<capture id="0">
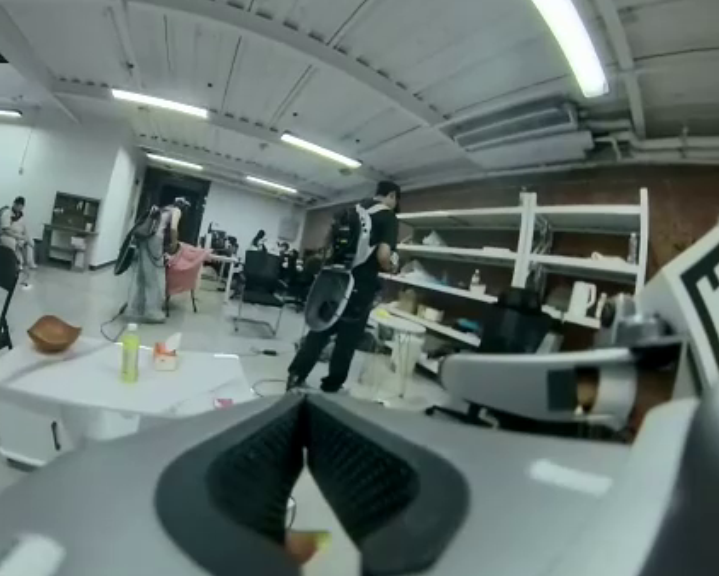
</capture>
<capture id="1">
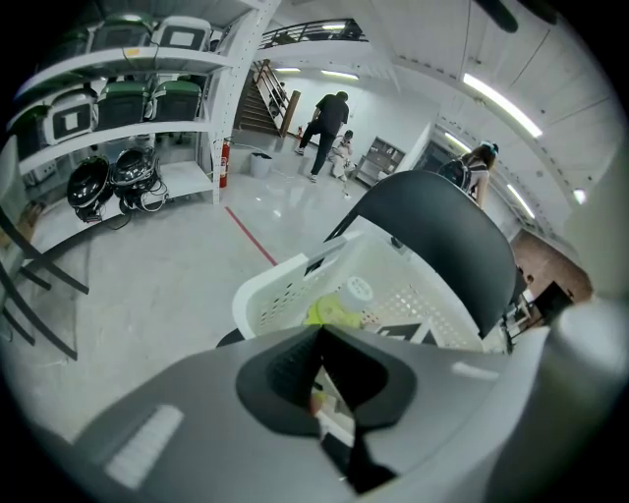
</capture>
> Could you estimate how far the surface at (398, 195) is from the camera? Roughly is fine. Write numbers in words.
One foot.
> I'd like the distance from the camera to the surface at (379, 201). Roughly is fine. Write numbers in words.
One foot.
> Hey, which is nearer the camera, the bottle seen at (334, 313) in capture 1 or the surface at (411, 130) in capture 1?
The bottle seen at (334, 313) in capture 1.
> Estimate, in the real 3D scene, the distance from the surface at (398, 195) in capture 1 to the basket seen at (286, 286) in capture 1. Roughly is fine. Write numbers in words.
One foot.
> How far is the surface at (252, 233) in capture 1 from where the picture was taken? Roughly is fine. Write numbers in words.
Three feet.
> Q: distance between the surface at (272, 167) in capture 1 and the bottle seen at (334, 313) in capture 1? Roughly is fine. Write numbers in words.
Seven feet.
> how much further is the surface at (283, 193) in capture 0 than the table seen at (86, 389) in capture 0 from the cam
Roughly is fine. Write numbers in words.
Sixteen feet.
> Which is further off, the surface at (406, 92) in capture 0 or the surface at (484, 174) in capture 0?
The surface at (484, 174) in capture 0.
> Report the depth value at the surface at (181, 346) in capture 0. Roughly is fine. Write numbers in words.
Six feet.
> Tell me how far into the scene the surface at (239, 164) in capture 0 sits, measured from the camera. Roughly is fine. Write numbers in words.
Fifteen feet.
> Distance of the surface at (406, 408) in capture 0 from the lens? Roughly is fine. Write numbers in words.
Seven feet.
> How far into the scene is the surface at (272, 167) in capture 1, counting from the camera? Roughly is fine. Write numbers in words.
Six feet.
